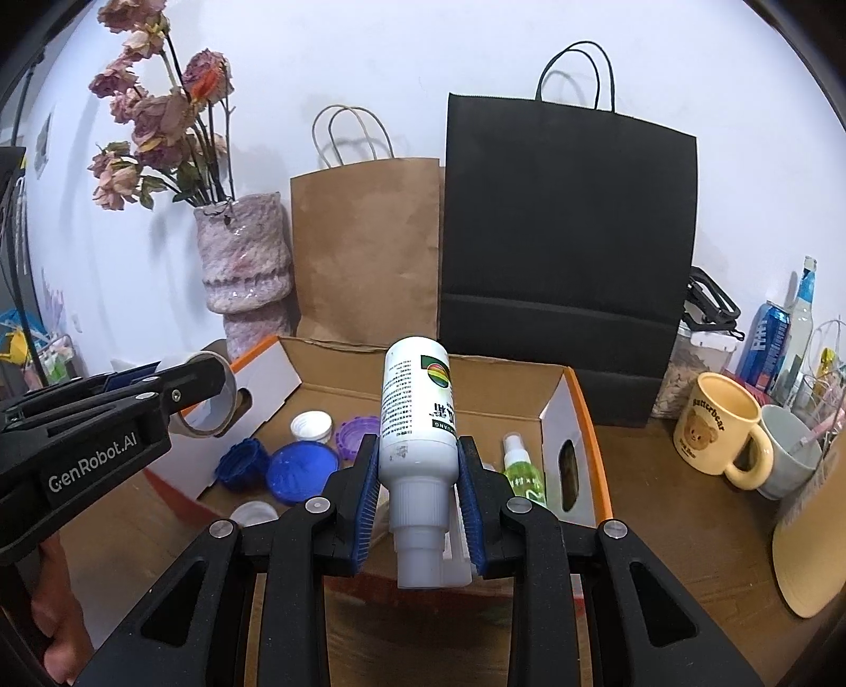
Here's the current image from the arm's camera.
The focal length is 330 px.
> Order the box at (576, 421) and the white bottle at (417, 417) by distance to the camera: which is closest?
the white bottle
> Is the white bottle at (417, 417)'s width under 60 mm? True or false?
true
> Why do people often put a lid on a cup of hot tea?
A lid helps keep the tea warm and stops it from spilling.
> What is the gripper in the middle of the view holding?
It is holding a white plastic bottle upside down.
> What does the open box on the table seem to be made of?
Cardboard
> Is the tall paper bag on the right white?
No, the tall paper bag on the right is black.
